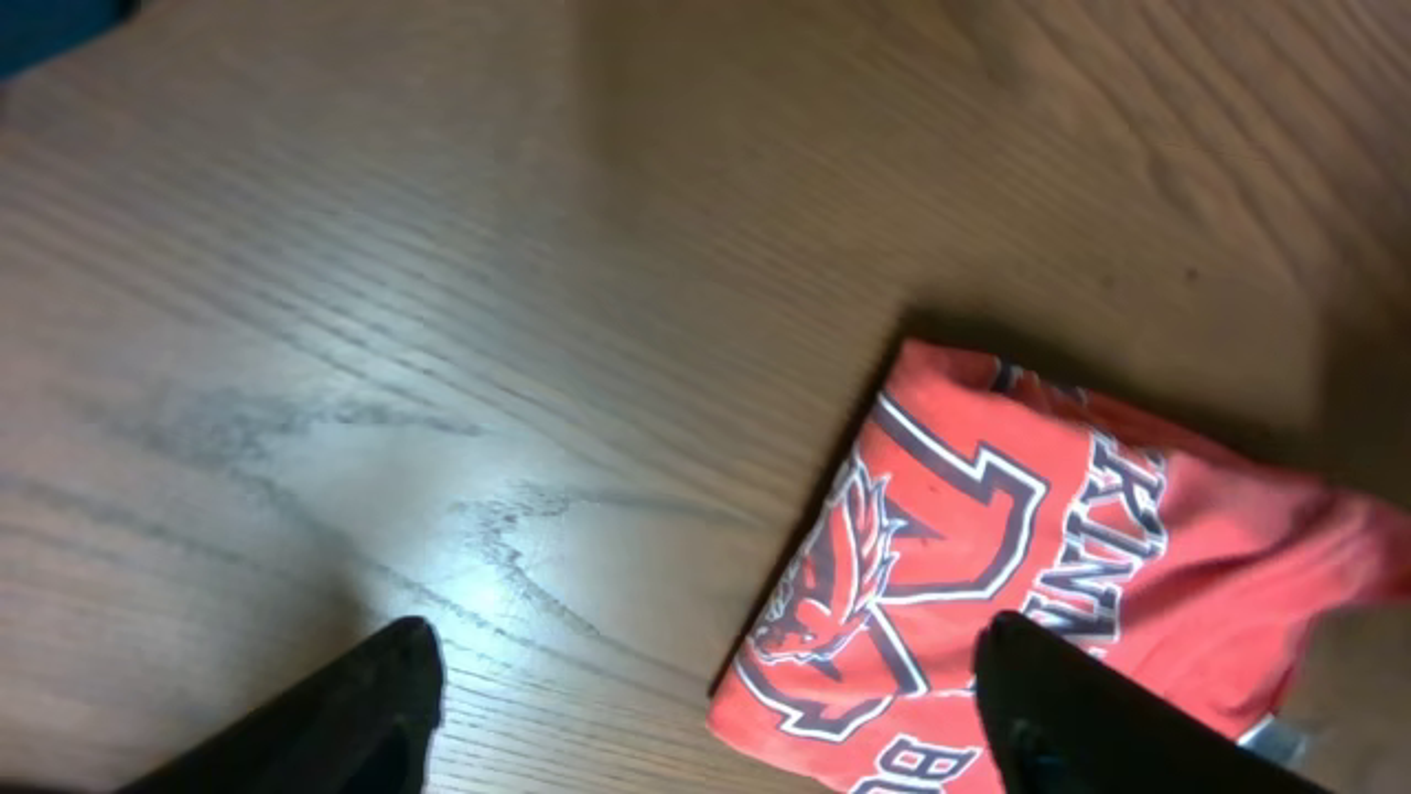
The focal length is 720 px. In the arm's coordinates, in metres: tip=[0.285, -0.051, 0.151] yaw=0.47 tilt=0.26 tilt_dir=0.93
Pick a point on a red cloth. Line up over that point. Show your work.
Red cloth: pixel (1026, 499)
Spot straight below the gripper: (597, 341)
Offset right in the image ≈ 0.145 m
Offset up in the image ≈ -0.053 m
Image right, in the arm's axes = (cos(yaw), sin(yaw)) = (cos(0.47), sin(0.47)) = (0.892, 0.453)
Image up, in the arm's axes = (-sin(yaw), cos(yaw)) = (-0.453, 0.892)
Move = offset right · image right + offset up · image up = 0.145 · (0.892, 0.453) + (-0.053) · (-0.453, 0.892) = (0.153, 0.018) m
New position = tip + move = (0.285, -0.051) + (0.153, 0.018) = (0.438, -0.033) m
Length of the move = √(0.153² + 0.018²) = 0.154 m
Lined up before moving (within 0.02 m)? 0.154 ≥ 0.02, so no
